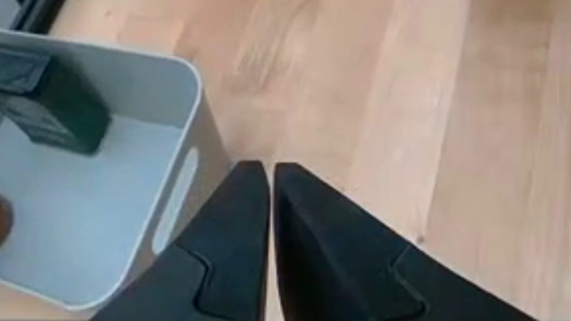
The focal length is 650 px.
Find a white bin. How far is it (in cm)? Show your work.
Location: (105, 205)
Endpoints: (0, 280), (92, 45)
Span in the image = √((92 - 0)² + (280 - 45)²) = 252 px
Real span ≈ 16.0 cm
Distance = focal length · real span / span in the image = 650 · 16.0 / 252 = 41.3 cm
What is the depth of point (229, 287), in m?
0.07
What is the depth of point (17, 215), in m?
0.42
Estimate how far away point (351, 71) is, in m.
0.41
